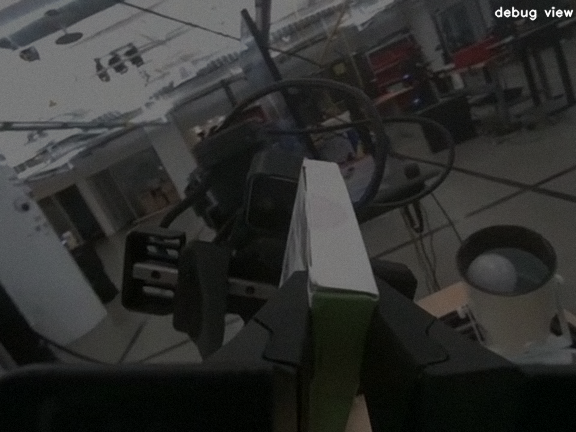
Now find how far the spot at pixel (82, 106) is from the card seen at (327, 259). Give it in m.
As the crow flies, the card seen at (327, 259) to the spot at pixel (82, 106) is 4.68 meters.
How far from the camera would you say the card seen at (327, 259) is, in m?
The range from the camera to the card seen at (327, 259) is 0.09 meters.
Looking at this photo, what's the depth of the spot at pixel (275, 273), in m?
The z-distance from the camera to the spot at pixel (275, 273) is 0.26 meters.
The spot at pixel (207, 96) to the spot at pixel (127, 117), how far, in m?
A string stretched from the spot at pixel (207, 96) to the spot at pixel (127, 117) would measure 0.89 meters.
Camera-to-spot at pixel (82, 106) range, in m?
From the look of it, the spot at pixel (82, 106) is 4.08 meters from the camera.
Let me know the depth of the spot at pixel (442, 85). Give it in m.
The distance between the lens and the spot at pixel (442, 85) is 3.82 meters.
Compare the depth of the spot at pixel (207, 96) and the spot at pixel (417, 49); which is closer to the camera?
In this photo, of the spot at pixel (207, 96) and the spot at pixel (417, 49), the one closer to the camera is the spot at pixel (417, 49).
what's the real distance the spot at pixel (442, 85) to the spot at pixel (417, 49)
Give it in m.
The distance of the spot at pixel (442, 85) from the spot at pixel (417, 49) is about 0.43 meters.
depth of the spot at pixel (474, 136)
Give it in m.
From the look of it, the spot at pixel (474, 136) is 3.84 meters from the camera.
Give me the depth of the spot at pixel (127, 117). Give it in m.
Seen from the camera, the spot at pixel (127, 117) lies at a depth of 4.31 meters.
